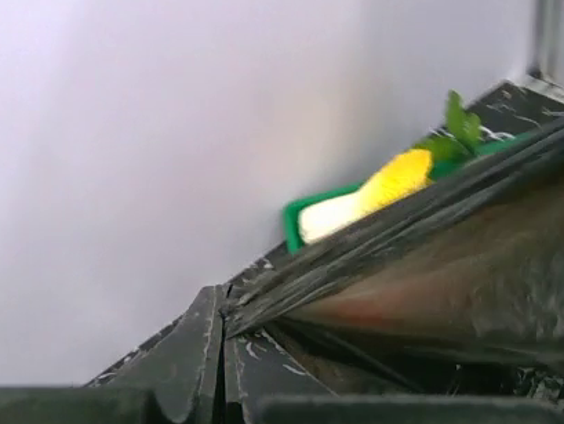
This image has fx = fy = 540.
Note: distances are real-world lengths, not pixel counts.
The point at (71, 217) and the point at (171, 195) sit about 129 mm from each other.
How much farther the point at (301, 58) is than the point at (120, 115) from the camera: 100 mm.
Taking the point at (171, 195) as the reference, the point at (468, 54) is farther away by 181 mm.
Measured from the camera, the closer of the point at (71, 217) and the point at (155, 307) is the point at (71, 217).
